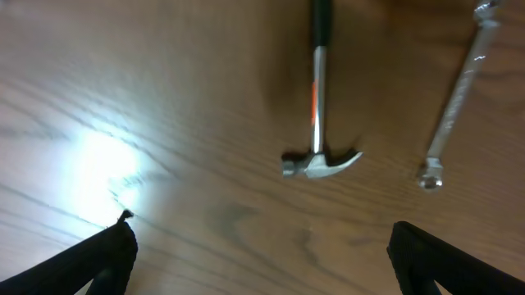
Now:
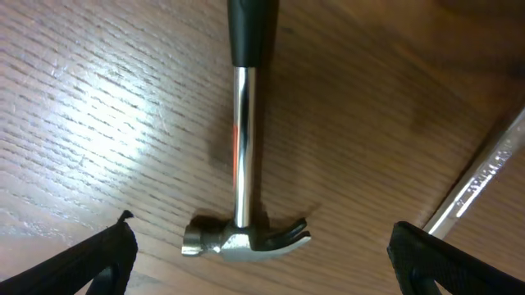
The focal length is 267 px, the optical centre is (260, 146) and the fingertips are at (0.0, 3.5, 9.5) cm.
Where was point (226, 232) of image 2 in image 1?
[308, 157]
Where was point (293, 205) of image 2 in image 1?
[345, 138]
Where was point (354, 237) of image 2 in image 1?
[385, 158]
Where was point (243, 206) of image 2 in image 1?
[318, 137]
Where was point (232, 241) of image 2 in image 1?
[314, 161]
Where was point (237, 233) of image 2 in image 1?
[317, 155]
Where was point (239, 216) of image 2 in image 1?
[315, 145]
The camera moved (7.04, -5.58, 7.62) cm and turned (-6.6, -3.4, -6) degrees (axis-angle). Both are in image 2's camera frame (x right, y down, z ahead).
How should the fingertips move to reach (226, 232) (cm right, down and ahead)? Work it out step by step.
Same point in image 1: (308, 157)
Lens distortion: small
With the camera's turn undone = (308, 157) rotated by (6.6, 3.4, 6) degrees = (325, 132)
Disparity in y = 132 − 232 = -100 px
Pixels from centre = 132 − 146 = -14 px
Depth = (focal length × move down − pixels from centre × move ahead) / disparity = (267 × (-5.58) − (-14) × 7.62) / (-100) = (-1489.86 − (-106.68)) / (-100) = -1383.18 / (-100) = 13.8 cm
Right of the camera = (x − centre x) × depth / focal length = (226 − 260) × 13.8 / 267 = -1.8 cm
Down from the camera = (y − centre y) × depth / focal length = (232 − 146) × 13.8 / 267 = 4.4 cm
From the fingertips = (right, down, depth) − fingertips = (-1.8, 4.4, 13.8) − (0.0, 3.5, 9.5) = (-1.8, 0.9, 4.3) cm
Between the fingers? no
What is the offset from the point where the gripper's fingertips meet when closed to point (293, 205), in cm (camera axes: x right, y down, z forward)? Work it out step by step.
Same point in image 1: (345, 138)
Lens distortion: small
With the camera's turn undone = (345, 138) rotated by (6.6, 3.4, 6) degrees = (366, 117)
Disparity in y = 117 − 205 = -88 px
Pixels from centre = 117 − 146 = -29 px
Depth = (focal length × move down − pixels from centre × move ahead) / disparity = (267 × (-5.58) − (-29) × 7.62) / (-88) = (-1489.86 − (-220.98)) / (-88) = -1268.88 / (-88) = 14.4 cm
Right of the camera = (x − centre x) × depth / focal length = (293 − 260) × 14.4 / 267 = 1.8 cm
Down from the camera = (y − centre y) × depth / focal length = (205 − 146) × 14.4 / 267 = 3.2 cm
From the fingertips = (right, down, depth) − fingertips = (1.8, 3.2, 14.4) − (0.0, 3.5, 9.5) = (1.8, -0.3, 4.9) cm
Between the fingers? no
